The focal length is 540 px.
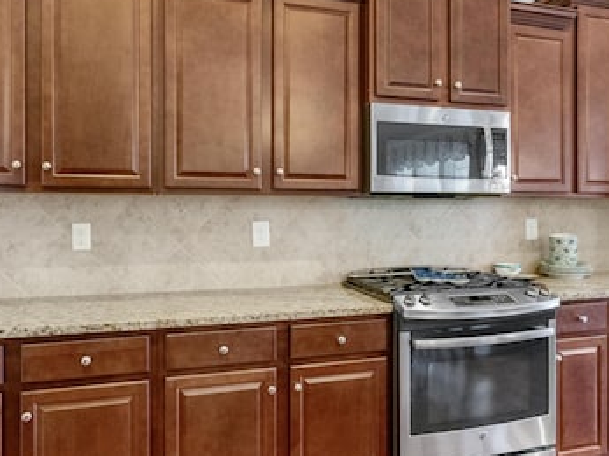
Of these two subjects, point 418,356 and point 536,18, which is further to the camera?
point 536,18

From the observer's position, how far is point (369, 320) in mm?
2273

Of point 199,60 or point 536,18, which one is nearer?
point 199,60

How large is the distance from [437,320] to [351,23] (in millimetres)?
1425

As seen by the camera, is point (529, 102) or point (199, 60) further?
point (529, 102)

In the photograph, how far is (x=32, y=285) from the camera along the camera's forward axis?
250 cm

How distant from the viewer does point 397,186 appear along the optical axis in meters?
2.53

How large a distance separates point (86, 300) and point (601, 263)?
3064mm

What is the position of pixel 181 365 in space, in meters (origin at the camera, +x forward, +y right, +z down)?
(2.07, -0.46, 0.52)

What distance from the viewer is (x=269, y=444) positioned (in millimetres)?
2173

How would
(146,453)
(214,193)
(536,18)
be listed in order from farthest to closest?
(536,18) > (214,193) > (146,453)

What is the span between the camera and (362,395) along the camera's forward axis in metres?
2.26

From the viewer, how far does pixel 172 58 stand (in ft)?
7.56

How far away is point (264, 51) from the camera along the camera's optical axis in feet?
7.95

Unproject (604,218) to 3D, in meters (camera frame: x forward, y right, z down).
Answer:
(3.44, 1.97, -0.07)

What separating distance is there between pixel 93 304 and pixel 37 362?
434mm

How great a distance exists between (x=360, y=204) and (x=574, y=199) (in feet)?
4.69

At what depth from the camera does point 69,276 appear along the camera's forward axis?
2.53 m

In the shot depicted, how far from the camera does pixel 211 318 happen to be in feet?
6.83

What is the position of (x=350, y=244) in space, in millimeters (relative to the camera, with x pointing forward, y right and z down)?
(2930, 253, 87)

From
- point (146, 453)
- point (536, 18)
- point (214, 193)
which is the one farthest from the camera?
point (536, 18)

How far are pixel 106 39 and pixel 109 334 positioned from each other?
46.5 inches

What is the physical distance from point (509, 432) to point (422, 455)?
1.47 feet
